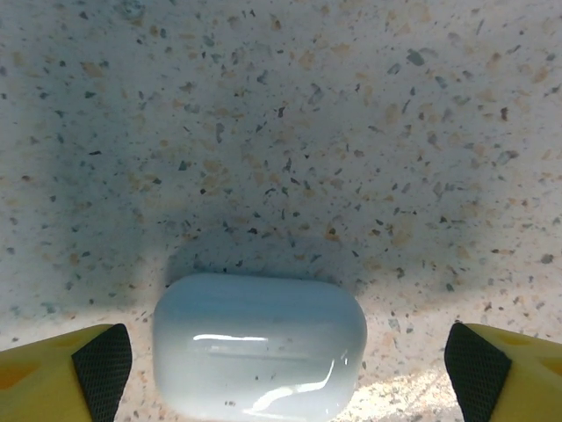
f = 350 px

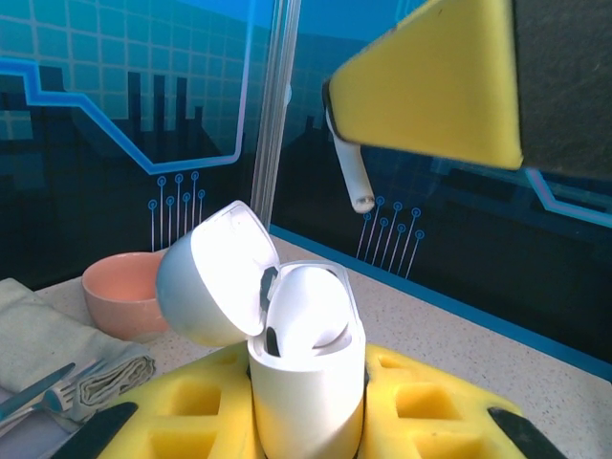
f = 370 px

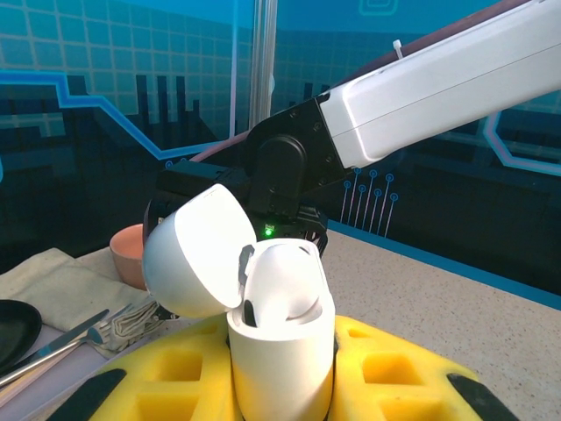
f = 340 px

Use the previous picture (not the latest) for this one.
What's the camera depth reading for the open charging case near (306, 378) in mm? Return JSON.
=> {"result_mm": 58}
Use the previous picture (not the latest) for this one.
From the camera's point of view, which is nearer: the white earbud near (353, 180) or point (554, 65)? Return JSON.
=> {"result": "point (554, 65)"}
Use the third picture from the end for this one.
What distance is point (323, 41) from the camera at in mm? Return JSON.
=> {"result_mm": 87}
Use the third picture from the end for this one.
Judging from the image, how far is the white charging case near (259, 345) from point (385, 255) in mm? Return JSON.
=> {"result_mm": 45}
